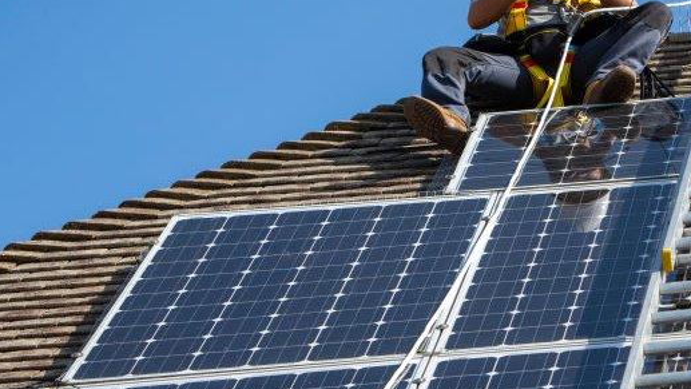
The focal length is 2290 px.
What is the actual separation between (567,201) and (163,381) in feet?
8.96

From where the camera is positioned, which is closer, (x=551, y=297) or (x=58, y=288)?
(x=551, y=297)

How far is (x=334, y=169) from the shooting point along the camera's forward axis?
16001 mm

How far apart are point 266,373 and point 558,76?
3.97 meters

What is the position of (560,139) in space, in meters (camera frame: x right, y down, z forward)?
(1.39, -0.35, 14.74)

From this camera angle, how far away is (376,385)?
12.1 m

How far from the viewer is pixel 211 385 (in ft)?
40.9

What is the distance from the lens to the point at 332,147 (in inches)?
649

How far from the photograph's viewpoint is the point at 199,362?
12752mm

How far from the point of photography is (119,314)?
13.4 m

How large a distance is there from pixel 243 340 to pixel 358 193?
2.62 m

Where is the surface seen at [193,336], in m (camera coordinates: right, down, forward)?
(-0.87, 0.81, 13.09)

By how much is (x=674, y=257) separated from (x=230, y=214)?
335 cm

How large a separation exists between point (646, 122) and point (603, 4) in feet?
5.56

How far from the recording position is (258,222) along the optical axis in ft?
47.0

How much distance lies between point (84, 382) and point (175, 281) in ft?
4.13

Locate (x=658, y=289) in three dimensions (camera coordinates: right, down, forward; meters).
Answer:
(1.63, 0.50, 11.94)

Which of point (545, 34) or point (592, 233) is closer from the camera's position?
point (592, 233)

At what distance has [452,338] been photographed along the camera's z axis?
40.6ft

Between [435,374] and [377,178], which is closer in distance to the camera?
[435,374]

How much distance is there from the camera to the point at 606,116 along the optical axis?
1494cm
